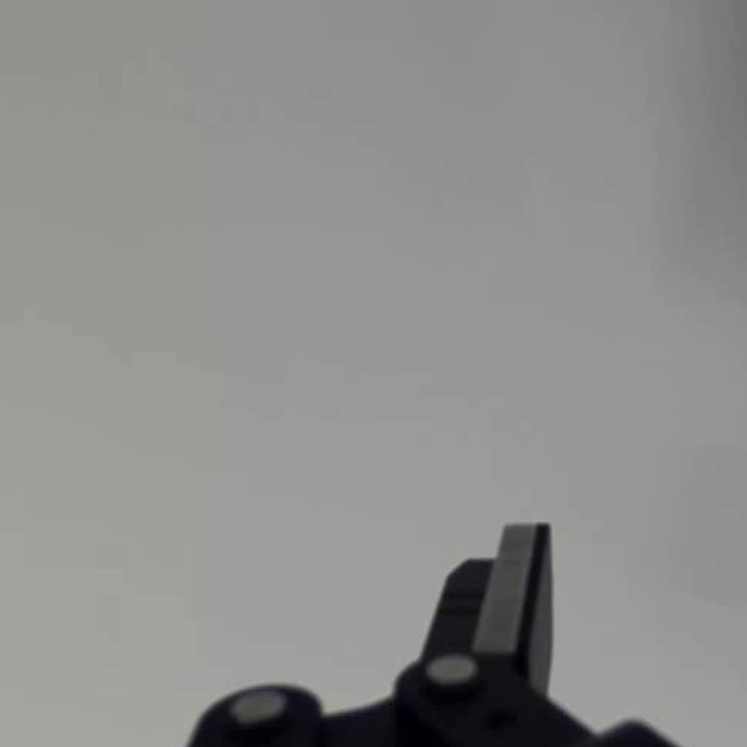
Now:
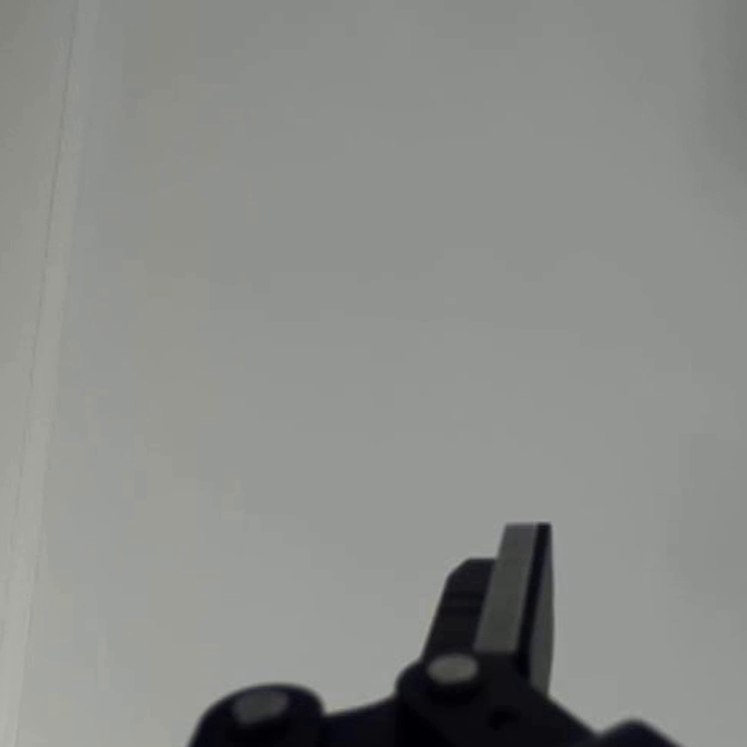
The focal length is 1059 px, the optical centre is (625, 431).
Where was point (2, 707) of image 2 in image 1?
out of view
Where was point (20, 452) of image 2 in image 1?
out of view
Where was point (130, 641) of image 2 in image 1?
out of view
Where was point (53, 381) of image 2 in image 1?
out of view
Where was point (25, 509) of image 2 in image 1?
out of view
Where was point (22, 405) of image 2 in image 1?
out of view
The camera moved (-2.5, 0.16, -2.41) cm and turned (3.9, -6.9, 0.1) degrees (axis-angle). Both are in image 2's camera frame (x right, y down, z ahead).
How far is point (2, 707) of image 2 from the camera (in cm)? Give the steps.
In image 1: out of view, so can't triangulate
Estimated depth ≈ 62.8 cm
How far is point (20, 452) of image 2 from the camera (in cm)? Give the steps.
In image 1: out of view, so can't triangulate
Estimated depth ≈ 63.8 cm
